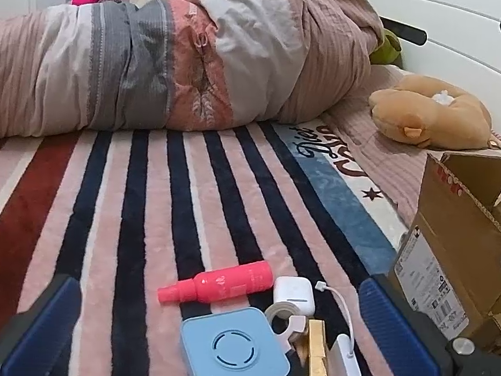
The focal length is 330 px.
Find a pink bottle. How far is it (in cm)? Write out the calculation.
Position in the image: (215, 286)
Edges: (158, 297), (272, 274)
Span in pixels = sqrt((272 - 158)^2 + (297 - 274)^2) = 116 px
Actual span: about 11.9 cm
Depth = focal length * actual span / span in pixels = 330 * 11.9 / 116 = 33.9 cm
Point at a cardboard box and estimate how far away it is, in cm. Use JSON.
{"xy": [465, 196], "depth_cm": 22.0}
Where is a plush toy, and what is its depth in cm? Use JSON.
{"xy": [426, 111], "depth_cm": 50.9}
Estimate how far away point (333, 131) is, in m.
0.72
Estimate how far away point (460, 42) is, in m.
0.72
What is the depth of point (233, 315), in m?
0.28
